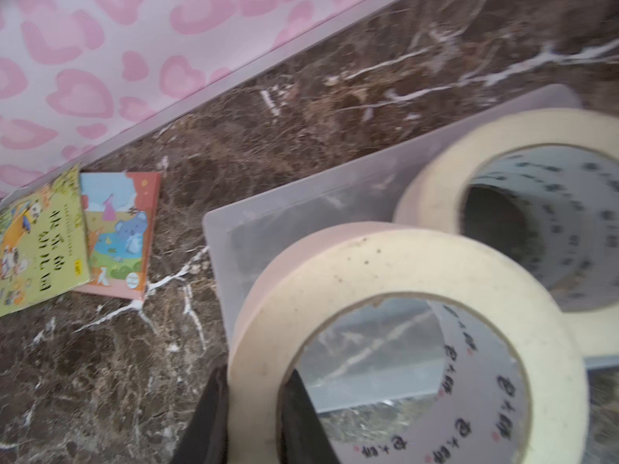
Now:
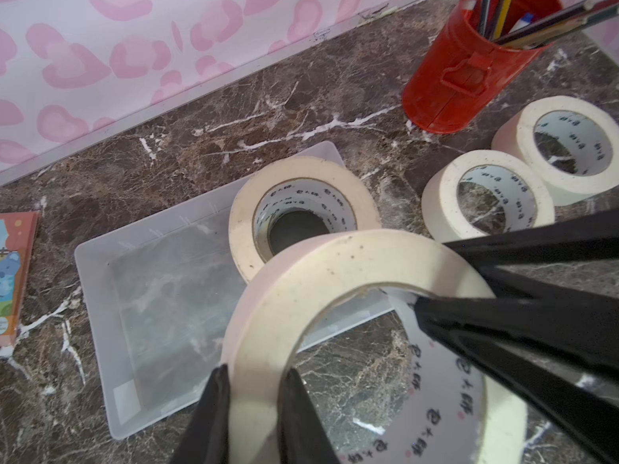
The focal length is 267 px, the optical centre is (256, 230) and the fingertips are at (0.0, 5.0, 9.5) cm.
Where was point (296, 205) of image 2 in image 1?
[486, 182]
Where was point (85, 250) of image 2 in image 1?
[215, 218]
